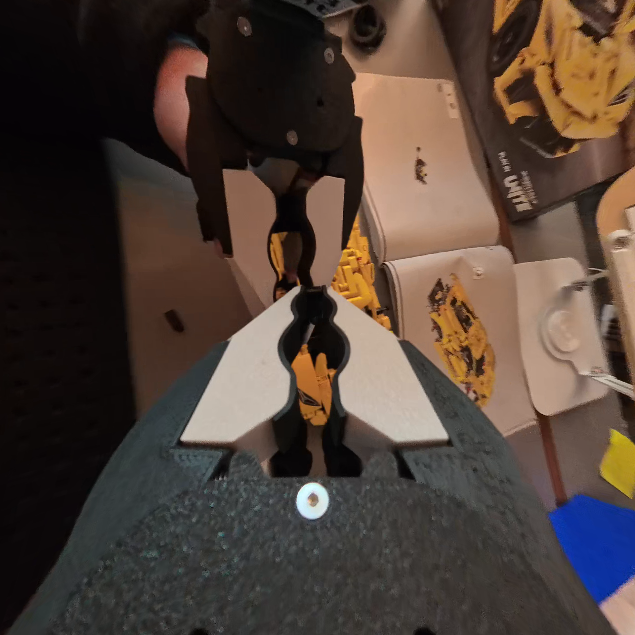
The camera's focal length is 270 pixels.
camera depth of the spot at [105, 401] (inches) = 9.1
the spot at [436, 98] to the spot at [370, 33] dist (inches) = 4.9
the spot at [436, 98] z-depth (inches) = 15.4
depth offset the spot at [35, 232] relative to the spot at [199, 46] (inches) = 4.5
direct distance the spot at [199, 46]–the spot at [233, 108] (inches) = 1.2
